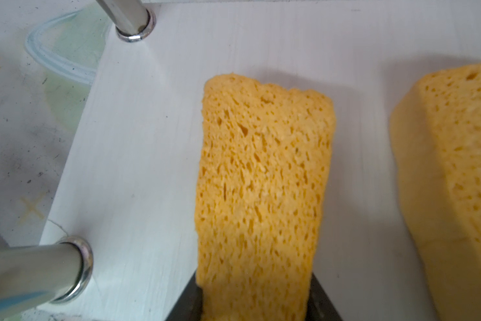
sideways move to the orange sponge at [261, 182] - 4 mm right
the orange sponge at [261, 182] height off gripper centerline, wrist view - 45 mm up
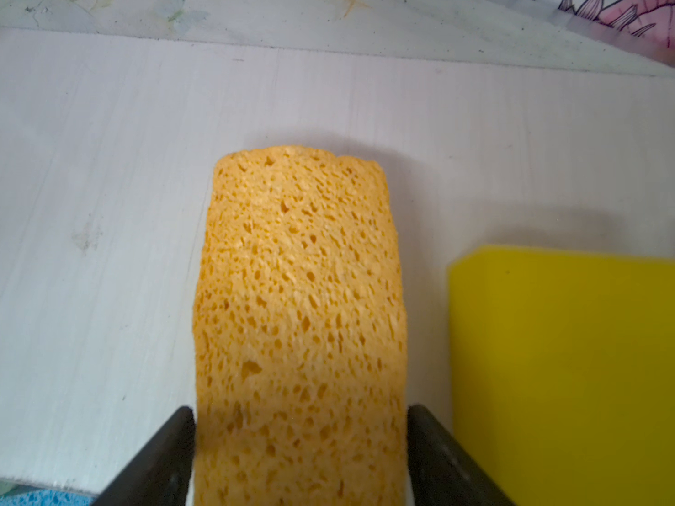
sideways move to the bright yellow sponge at [582, 361] - 87 mm right
the bright yellow sponge at [582, 361] height off gripper centerline, wrist view - 17 mm up
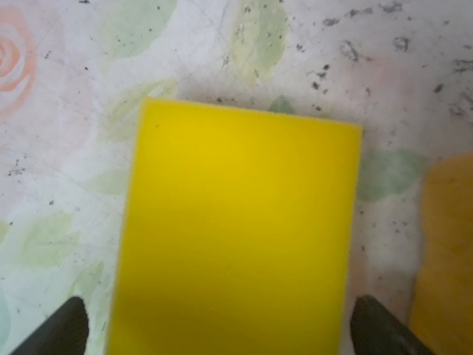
sideways move to the bright yellow sponge at [240, 228] - 7 mm right
the bright yellow sponge at [240, 228] height off gripper centerline, wrist view - 24 mm up
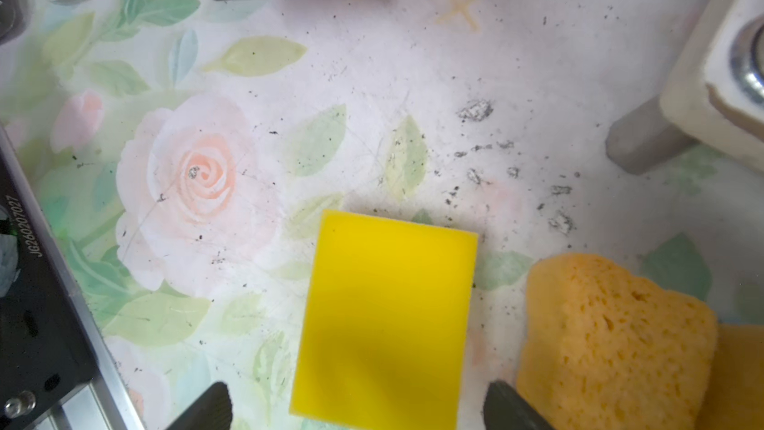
sideways move to the bright yellow sponge at [386, 328] - 13 mm right
